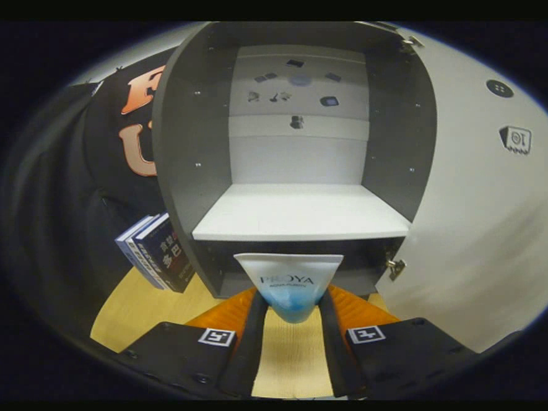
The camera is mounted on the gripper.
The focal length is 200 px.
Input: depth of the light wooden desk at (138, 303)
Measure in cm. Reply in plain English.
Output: 46.2cm, roughly.
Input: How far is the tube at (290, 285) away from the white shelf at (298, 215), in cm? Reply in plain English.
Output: Around 26.8cm.
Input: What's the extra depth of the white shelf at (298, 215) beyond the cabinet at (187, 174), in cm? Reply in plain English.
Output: My estimate is 6.9cm.
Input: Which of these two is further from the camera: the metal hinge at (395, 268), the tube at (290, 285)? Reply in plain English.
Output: The metal hinge is further away.
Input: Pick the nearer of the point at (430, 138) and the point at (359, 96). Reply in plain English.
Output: The point at (430, 138), it seems.
